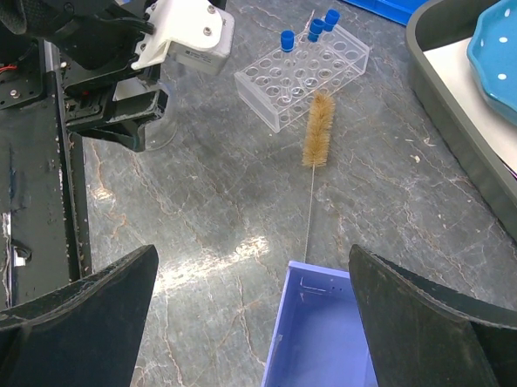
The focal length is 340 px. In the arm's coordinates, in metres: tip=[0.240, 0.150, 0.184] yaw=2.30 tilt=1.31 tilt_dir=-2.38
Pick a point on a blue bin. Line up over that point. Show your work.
Blue bin: pixel (319, 375)
Where the gripper would land: (273, 315)
Error right in the picture ≈ 0.037 m
Error up in the picture ≈ -0.048 m
Picture right, in the arm's axes = (cos(yaw), sin(yaw)) = (cos(2.30), sin(2.30)) = (-0.666, 0.746)
Picture up, in the arm's axes = (-sin(yaw), cos(yaw)) = (-0.746, -0.666)
Move = error right × picture right + error up × picture up = 0.037 × (-0.666, 0.746) + (-0.048) × (-0.746, -0.666) = (0.011, 0.060) m
New position = tip + move = (0.240, 0.150) + (0.011, 0.060) = (0.251, 0.210) m
Length of the move = √(0.011² + 0.060²) = 0.061 m
Lined up to begin with (within 0.02 m)? 0.061 ≥ 0.02, so no
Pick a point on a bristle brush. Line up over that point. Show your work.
Bristle brush: pixel (323, 106)
Where the gripper would land: (273, 315)
Error right in the picture ≈ 0.060 m
Error up in the picture ≈ 0.209 m
Picture right, in the arm's axes = (cos(yaw), sin(yaw)) = (cos(2.30), sin(2.30)) = (-0.666, 0.746)
Picture up, in the arm's axes = (-sin(yaw), cos(yaw)) = (-0.746, -0.666)
Move = error right × picture right + error up × picture up = 0.060 × (-0.666, 0.746) + 0.209 × (-0.746, -0.666) = (-0.196, -0.094) m
New position = tip + move = (0.240, 0.150) + (-0.196, -0.094) = (0.044, 0.056) m
Length of the move = √((-0.196)² + (-0.094)²) = 0.217 m
Lined up to begin with (within 0.02 m)? 0.217 ≥ 0.02, so no
